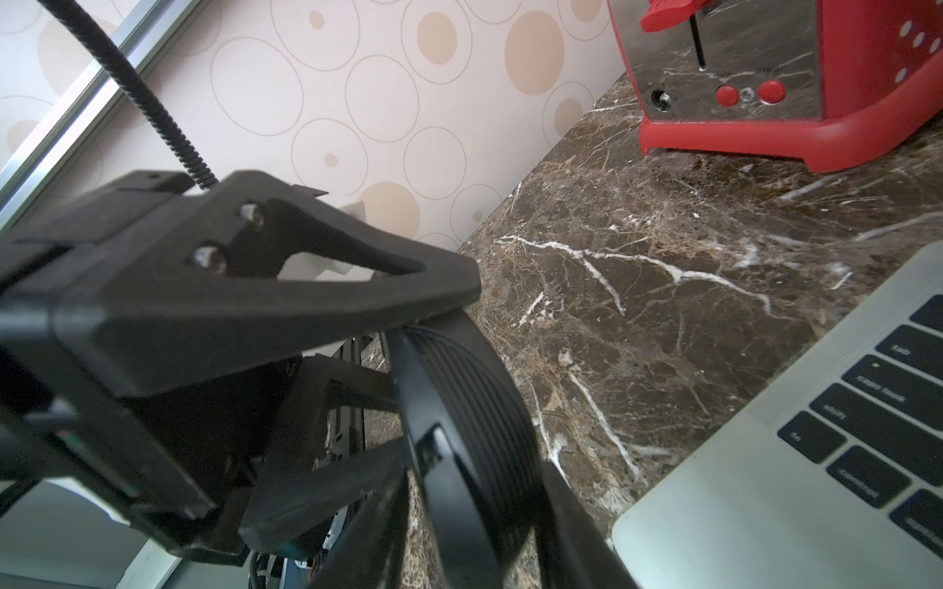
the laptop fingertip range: 0.151 metres.
